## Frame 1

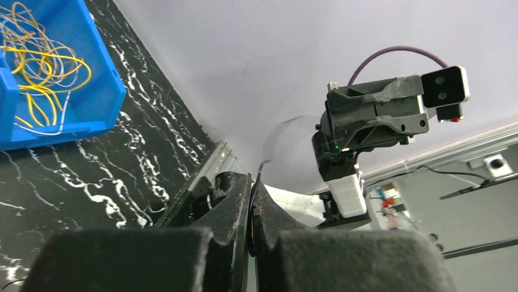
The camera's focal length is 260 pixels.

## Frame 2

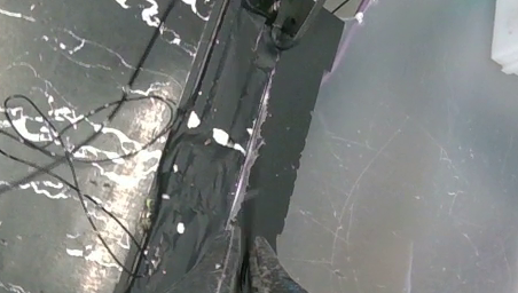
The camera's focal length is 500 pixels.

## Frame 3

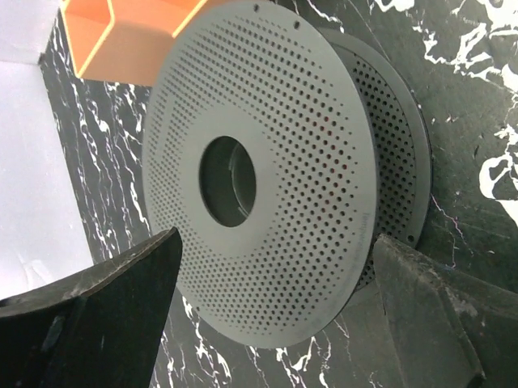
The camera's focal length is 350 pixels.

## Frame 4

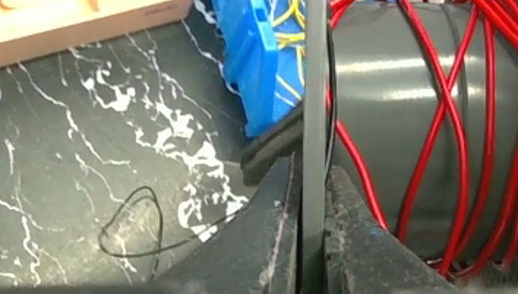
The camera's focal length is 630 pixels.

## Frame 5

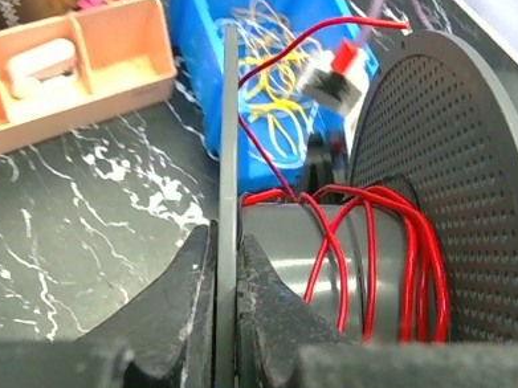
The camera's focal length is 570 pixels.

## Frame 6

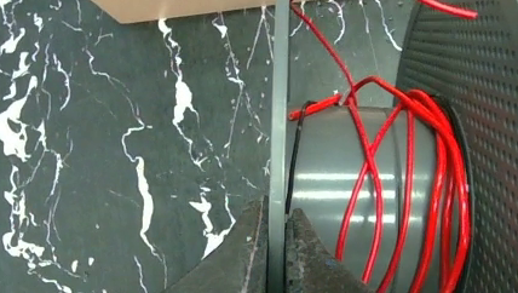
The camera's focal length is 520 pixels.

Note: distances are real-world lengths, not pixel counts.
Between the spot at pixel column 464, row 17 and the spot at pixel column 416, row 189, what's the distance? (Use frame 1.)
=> 3190 mm
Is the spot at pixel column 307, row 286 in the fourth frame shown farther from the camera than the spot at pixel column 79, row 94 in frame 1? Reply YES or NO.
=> NO
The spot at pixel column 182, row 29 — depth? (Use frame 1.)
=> 690 mm
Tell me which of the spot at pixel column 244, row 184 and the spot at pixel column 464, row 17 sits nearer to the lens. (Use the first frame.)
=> The spot at pixel column 244, row 184
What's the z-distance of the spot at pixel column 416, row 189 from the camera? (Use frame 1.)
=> 3241 mm
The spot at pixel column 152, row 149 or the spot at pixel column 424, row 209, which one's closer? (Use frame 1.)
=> The spot at pixel column 152, row 149
